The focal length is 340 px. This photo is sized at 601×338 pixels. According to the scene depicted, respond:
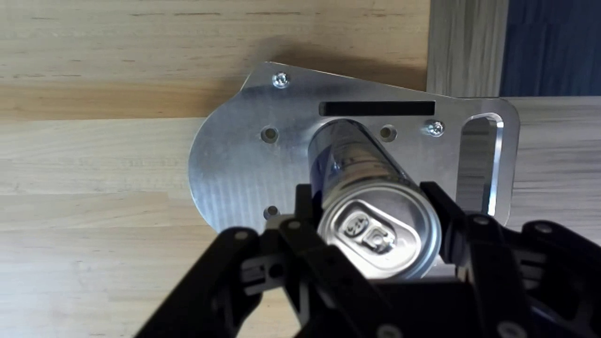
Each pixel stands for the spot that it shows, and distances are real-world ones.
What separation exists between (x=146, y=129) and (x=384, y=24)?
0.741 ft

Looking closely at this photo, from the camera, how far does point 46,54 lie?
291mm

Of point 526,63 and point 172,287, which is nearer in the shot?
point 172,287

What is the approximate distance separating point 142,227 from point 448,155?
286 mm

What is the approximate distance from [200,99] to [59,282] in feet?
0.752

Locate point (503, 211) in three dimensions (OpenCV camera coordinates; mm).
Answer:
(181, 42, 310)

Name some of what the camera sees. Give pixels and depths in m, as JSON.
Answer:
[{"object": "floor", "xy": [558, 155], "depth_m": 1.055}, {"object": "raised screws", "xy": [281, 80], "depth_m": 0.277}, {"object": "metal plate", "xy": [235, 164], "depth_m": 0.294}]

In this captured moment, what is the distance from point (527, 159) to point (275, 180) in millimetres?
1043

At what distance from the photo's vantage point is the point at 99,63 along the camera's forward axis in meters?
0.293

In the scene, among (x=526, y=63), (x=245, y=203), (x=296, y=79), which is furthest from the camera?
(x=526, y=63)

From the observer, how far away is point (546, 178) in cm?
107.0

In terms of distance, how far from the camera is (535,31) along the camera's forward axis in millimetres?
1002

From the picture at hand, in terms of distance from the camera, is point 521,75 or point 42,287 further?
point 521,75

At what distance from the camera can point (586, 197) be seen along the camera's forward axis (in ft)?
3.557

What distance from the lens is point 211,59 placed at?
0.963ft

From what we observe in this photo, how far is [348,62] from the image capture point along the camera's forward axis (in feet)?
0.968

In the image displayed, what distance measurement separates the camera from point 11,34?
0.944 ft

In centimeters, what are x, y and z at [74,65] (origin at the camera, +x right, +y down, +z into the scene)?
(-19.6, -8.5, 29.3)
